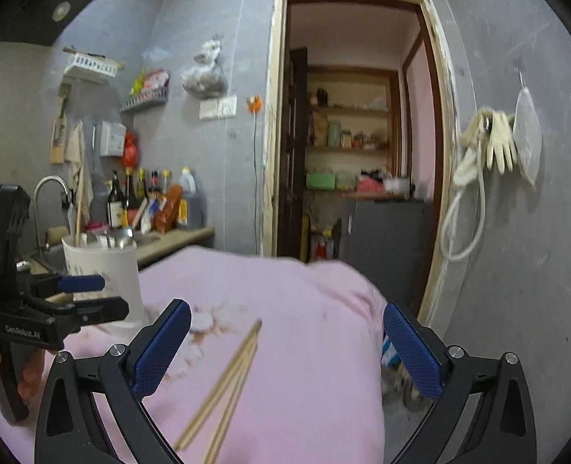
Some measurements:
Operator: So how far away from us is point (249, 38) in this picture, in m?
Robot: ~0.737 meters
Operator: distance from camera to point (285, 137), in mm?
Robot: ~922 millimeters
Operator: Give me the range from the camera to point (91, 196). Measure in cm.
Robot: ~71.1 centimeters
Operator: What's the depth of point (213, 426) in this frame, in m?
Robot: ~0.148 meters
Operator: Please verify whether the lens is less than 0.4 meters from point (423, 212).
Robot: No
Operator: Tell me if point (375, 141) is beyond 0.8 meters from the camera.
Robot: Yes
